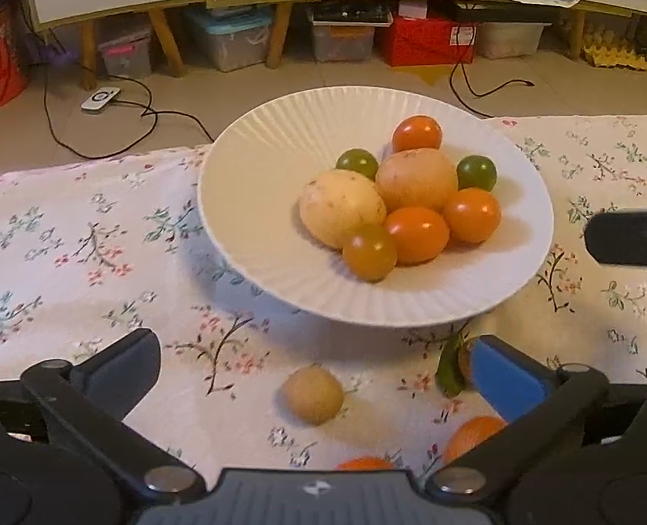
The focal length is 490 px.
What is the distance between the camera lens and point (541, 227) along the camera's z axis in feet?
0.872

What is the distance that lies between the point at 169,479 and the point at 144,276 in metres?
0.228

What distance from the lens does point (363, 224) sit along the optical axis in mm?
259

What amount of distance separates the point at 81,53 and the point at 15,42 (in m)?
0.240

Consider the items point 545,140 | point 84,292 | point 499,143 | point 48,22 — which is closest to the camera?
point 84,292

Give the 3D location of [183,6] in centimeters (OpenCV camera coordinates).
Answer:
(-33.2, -59.7, 101.0)

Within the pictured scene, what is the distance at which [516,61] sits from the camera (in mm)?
1185

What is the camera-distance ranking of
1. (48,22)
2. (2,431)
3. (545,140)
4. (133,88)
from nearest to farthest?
(2,431)
(545,140)
(48,22)
(133,88)

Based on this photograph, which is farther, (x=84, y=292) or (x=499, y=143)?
(x=499, y=143)

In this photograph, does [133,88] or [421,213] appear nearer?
[421,213]

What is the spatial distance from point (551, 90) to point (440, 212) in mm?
1046

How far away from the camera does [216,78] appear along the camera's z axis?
3.494 ft

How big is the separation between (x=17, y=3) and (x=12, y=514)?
1.344 metres

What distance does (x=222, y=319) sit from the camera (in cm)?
25.4

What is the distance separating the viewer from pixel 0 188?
1.069ft

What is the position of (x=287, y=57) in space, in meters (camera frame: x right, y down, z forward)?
(-0.087, -0.503, 1.134)

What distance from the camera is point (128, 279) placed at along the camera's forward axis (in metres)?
0.270

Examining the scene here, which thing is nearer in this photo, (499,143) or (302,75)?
(499,143)

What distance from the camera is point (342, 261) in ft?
0.917

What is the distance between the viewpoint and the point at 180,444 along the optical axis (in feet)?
0.714

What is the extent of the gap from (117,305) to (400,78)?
997 mm

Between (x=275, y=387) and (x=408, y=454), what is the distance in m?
0.074

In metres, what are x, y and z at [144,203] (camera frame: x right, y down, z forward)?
(-0.123, -0.040, 0.321)
